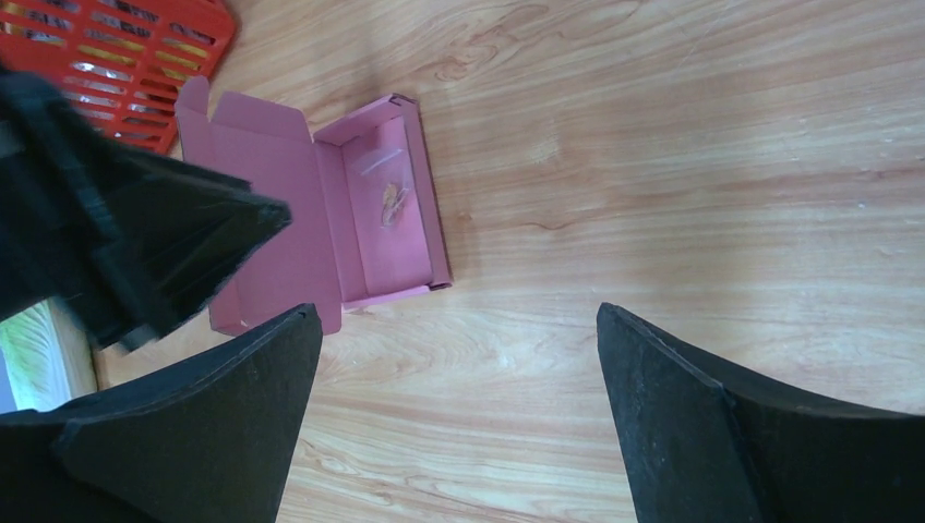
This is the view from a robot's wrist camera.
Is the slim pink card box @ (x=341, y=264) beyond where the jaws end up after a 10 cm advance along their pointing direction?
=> yes
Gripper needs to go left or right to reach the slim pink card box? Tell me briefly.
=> Left.
